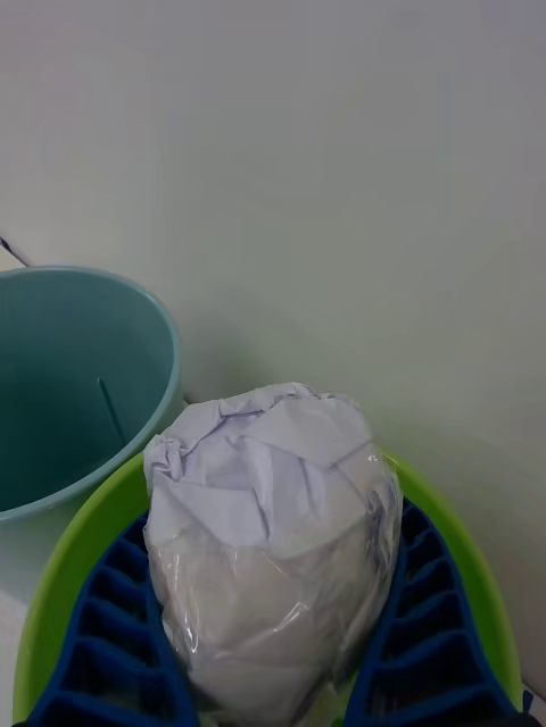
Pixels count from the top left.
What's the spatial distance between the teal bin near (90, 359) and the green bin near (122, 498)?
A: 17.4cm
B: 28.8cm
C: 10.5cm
A
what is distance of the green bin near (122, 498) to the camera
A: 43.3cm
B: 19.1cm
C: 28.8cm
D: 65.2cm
B
